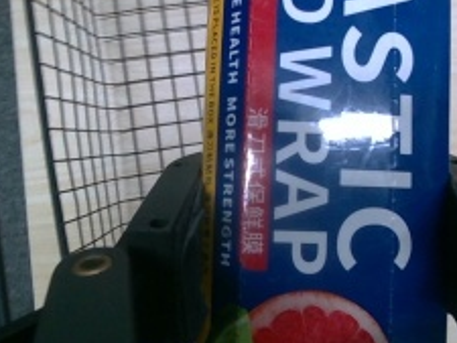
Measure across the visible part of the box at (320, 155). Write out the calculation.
Actual size: about 4.6 cm
Edge pixels: (206, 154), (447, 158)
Size in pixels = sqrt((447 - 206)^2 + (158 - 154)^2) = 241 px
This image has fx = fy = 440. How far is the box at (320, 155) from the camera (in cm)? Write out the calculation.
Distance from the camera = focal length * actual size / size in pixels = 440 * 4.6 / 241 = 8.4 cm
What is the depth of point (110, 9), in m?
0.244
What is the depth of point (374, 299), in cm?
8.0
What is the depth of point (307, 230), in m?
0.079
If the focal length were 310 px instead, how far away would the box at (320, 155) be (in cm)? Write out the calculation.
Distance from the camera = focal length * actual size / size in pixels = 310 * 4.6 / 241 = 5.9 cm
